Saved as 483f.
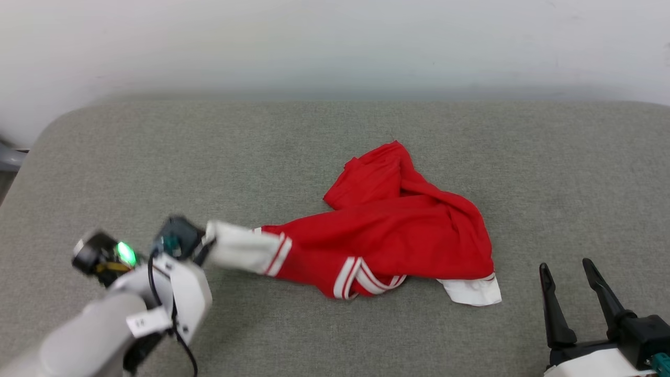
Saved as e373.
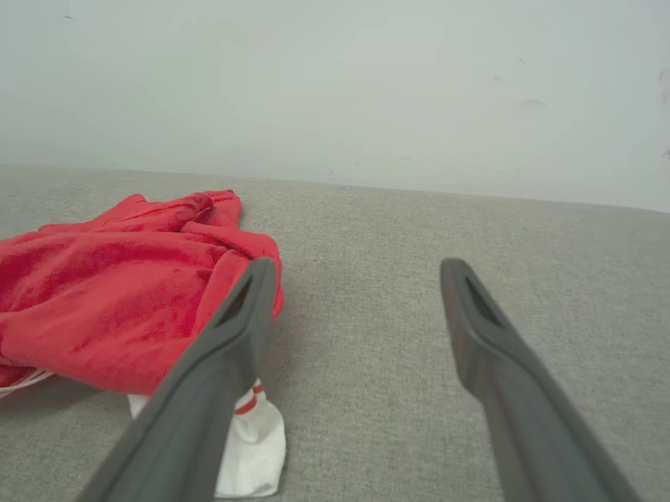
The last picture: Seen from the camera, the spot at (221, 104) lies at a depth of 0.612 meters.
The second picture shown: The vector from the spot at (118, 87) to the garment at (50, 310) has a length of 0.539 meters.
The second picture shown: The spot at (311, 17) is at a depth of 0.530 meters.
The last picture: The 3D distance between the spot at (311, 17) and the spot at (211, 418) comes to 0.564 meters.
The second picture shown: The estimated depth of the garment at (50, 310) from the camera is 0.203 meters.
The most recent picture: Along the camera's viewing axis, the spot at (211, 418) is 0.074 meters out.
